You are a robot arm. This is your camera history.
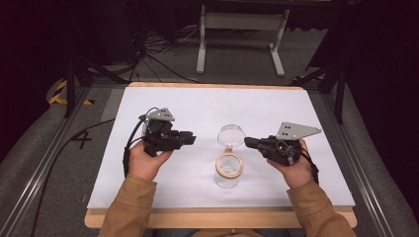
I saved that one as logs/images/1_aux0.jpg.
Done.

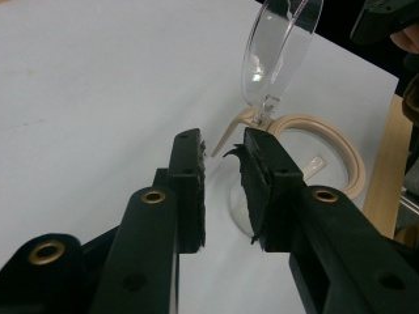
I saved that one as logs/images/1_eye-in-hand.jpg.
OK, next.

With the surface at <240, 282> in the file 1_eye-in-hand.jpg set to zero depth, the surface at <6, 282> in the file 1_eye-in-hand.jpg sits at -18.3 cm.
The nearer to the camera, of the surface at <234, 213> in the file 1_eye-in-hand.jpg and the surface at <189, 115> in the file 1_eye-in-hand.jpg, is the surface at <234, 213> in the file 1_eye-in-hand.jpg.
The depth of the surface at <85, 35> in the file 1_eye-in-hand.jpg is 35.9 cm.
